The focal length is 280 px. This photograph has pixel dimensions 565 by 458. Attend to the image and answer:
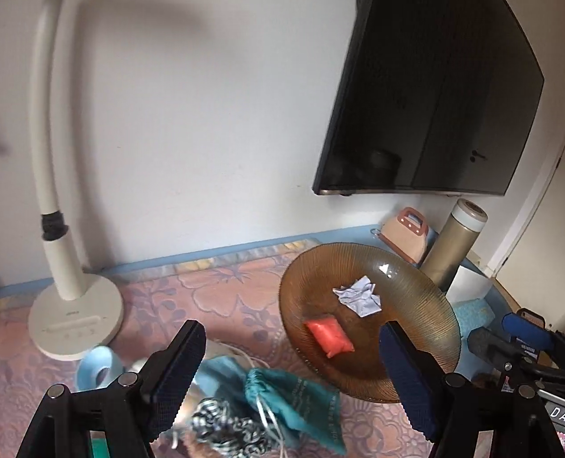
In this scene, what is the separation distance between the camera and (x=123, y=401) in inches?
2.23

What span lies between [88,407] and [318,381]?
0.29m

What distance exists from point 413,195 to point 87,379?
2.611 ft

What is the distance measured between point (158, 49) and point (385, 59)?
0.28 m

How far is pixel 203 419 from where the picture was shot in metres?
0.17

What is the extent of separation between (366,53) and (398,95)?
8.8 centimetres

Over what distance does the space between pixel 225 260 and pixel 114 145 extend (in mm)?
258

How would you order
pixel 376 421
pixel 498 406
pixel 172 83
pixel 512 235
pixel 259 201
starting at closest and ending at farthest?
pixel 498 406 → pixel 376 421 → pixel 172 83 → pixel 259 201 → pixel 512 235

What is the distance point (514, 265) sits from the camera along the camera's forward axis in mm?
1875

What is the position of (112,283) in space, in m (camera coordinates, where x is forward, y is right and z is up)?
(0.342, -0.250, -0.075)

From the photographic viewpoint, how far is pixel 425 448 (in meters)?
0.22

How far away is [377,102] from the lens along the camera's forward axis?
332mm

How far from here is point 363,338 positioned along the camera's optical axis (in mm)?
364

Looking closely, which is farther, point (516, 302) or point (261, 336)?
point (516, 302)

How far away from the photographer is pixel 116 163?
0.32m

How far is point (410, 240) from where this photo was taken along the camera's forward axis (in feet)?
1.86

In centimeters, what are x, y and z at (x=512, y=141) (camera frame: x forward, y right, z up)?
(61.7, 72.8, 30.4)

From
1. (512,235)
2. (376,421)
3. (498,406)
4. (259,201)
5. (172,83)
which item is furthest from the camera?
(512,235)

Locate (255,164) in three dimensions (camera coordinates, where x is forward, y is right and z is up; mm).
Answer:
(429, -42, 103)

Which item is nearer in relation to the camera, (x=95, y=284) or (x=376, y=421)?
(x=376, y=421)

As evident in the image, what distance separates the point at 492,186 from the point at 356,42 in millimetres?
733

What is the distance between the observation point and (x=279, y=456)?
0.21 metres
